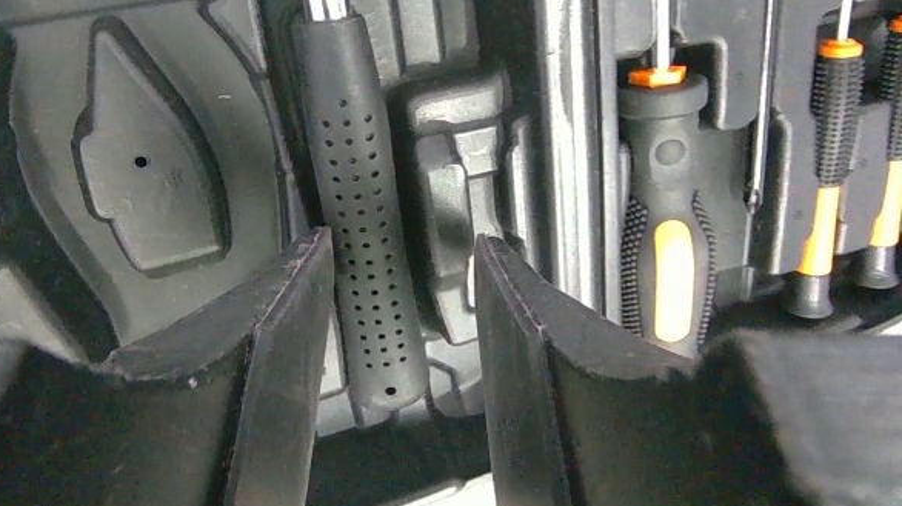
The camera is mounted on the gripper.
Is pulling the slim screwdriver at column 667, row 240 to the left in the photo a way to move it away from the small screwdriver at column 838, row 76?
Yes

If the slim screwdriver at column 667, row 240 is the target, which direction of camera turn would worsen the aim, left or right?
Left

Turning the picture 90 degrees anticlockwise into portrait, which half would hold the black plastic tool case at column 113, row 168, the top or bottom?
Bottom

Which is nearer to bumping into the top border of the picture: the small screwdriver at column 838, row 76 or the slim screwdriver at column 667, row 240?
The small screwdriver

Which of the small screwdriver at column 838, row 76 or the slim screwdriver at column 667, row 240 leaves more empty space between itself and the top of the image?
The slim screwdriver

